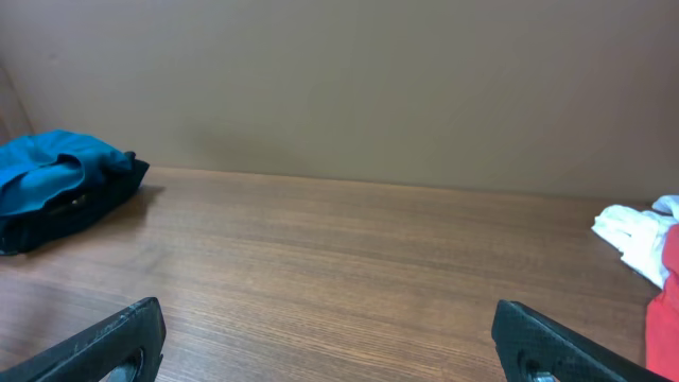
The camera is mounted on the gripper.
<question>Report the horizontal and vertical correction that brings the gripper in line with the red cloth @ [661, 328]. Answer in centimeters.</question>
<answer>29.7 centimeters to the right and 17.4 centimeters down</answer>
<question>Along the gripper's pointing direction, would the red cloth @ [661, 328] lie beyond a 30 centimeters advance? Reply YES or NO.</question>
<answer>NO</answer>
